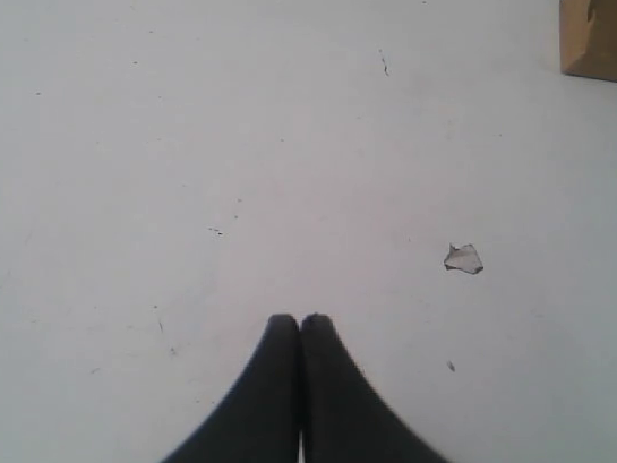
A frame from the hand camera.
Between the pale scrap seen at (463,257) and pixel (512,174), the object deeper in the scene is pixel (512,174).
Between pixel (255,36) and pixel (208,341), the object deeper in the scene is pixel (255,36).
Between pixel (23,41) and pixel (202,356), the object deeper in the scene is pixel (23,41).
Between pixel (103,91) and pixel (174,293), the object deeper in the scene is pixel (103,91).
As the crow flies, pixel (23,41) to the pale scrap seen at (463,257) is 42.2 centimetres.
